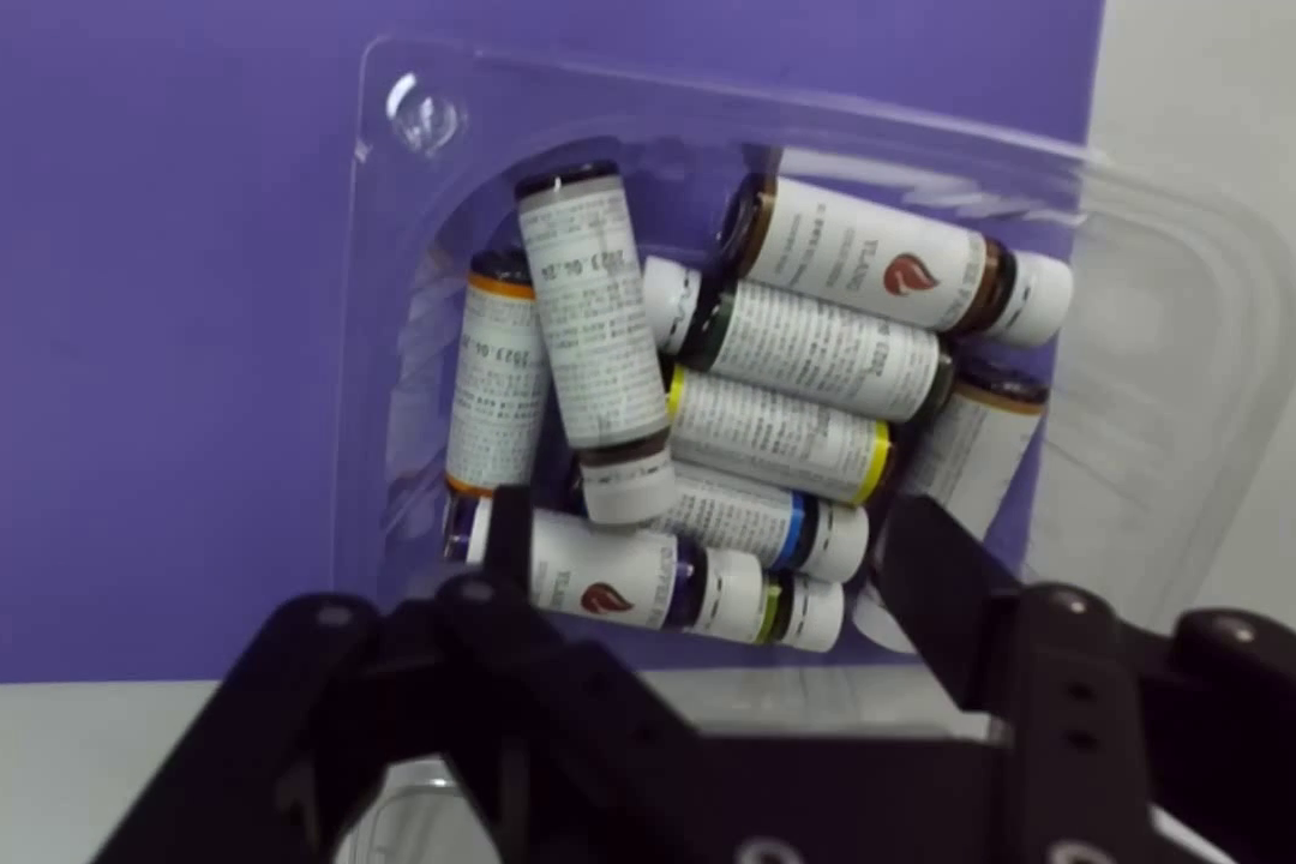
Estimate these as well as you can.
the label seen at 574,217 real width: 2 cm
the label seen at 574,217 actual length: 5 cm
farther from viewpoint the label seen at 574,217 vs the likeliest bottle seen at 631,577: the likeliest bottle
